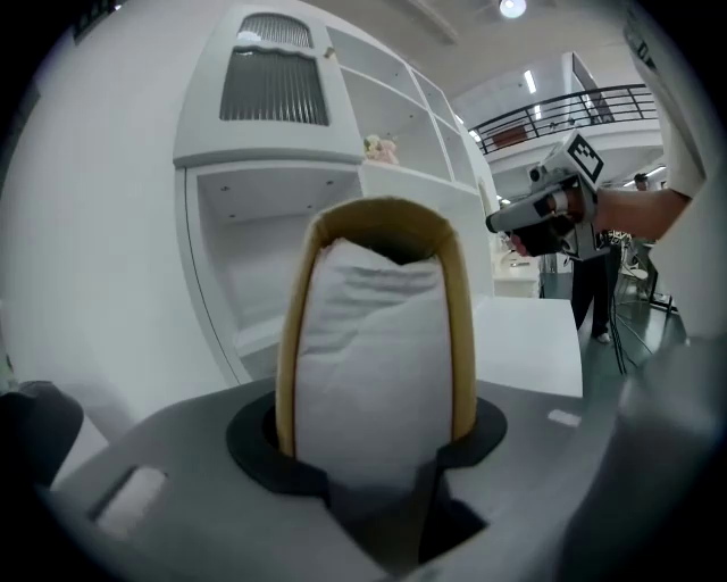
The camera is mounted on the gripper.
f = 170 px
Is the surface at (353, 161) nearer than 20 inches to the camera or not?
Yes

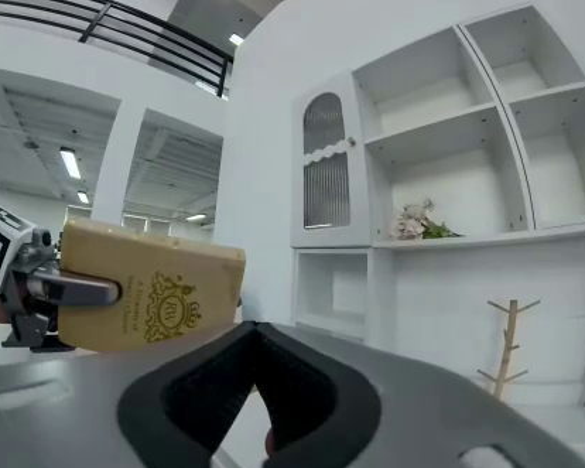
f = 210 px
Is the surface at (377, 74) nearer than 50 inches to the camera or not?
Yes

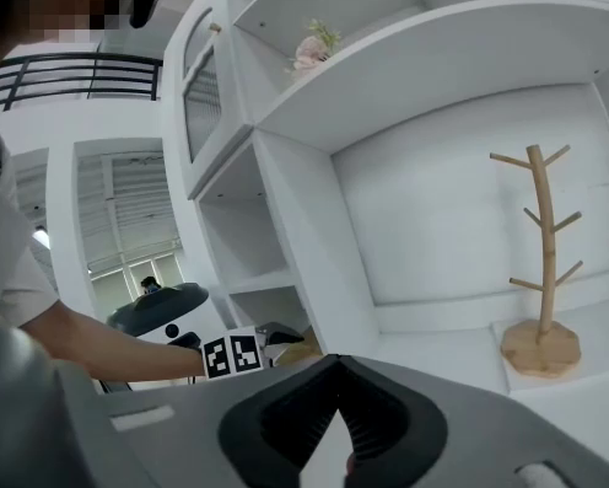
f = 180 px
Is the surface at (371, 105) nearer than 20 inches to the camera or not?
Yes

